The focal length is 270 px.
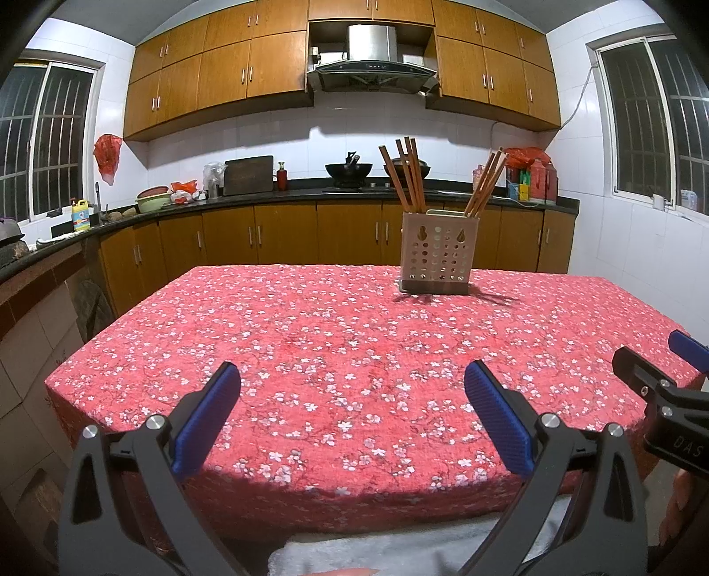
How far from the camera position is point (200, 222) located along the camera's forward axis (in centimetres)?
148.9

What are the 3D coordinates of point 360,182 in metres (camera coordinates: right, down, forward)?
(0.045, -0.689, 1.670)

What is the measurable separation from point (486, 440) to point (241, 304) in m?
0.40

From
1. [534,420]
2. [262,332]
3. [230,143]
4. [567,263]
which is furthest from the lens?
[230,143]

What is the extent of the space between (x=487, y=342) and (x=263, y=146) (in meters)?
2.11

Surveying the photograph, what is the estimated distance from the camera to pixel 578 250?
1.51 metres

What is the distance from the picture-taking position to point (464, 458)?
0.17m

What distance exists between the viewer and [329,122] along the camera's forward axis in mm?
1785

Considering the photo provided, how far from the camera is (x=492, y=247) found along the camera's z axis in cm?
159.3

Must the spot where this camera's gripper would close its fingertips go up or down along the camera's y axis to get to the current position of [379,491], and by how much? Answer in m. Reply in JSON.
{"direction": "down", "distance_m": 0.105}

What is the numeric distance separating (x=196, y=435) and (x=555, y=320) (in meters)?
0.48

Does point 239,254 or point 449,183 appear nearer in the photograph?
point 239,254

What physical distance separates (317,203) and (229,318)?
48.19 inches

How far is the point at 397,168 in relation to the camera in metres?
1.63

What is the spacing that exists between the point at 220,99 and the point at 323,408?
2019mm

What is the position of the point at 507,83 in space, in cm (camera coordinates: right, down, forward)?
(113.3, -151.7, 132.3)

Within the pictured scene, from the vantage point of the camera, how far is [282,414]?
0.22 meters

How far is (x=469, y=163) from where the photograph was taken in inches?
74.79

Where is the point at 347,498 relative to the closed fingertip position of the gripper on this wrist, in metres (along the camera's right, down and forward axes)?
(-0.004, 0.110, 0.017)

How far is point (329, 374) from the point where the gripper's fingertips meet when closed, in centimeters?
15.2

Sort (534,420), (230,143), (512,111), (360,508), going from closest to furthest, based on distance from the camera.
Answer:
1. (534,420)
2. (360,508)
3. (512,111)
4. (230,143)

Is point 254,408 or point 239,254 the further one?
point 239,254

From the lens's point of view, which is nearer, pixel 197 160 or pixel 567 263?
pixel 567 263

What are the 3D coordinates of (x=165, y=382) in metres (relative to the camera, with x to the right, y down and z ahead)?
(-0.207, 0.102, 0.234)

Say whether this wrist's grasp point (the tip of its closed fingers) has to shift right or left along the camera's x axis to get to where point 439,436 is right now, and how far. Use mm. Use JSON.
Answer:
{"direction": "right", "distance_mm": 71}

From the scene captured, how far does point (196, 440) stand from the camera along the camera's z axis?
0.07 m

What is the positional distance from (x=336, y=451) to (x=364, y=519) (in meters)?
0.06
